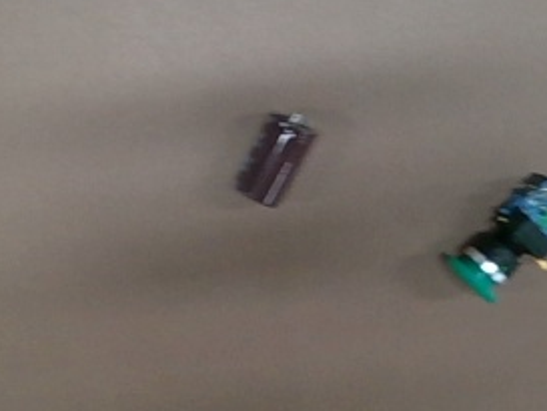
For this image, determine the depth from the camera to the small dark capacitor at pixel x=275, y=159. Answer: 45.4 centimeters
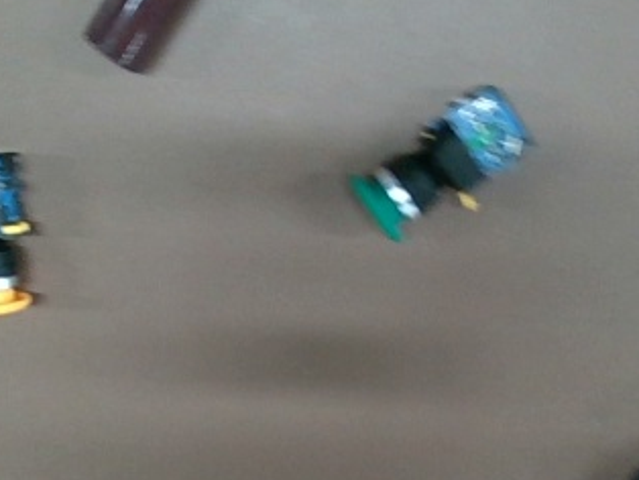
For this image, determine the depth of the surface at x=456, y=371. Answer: 41.3 centimeters
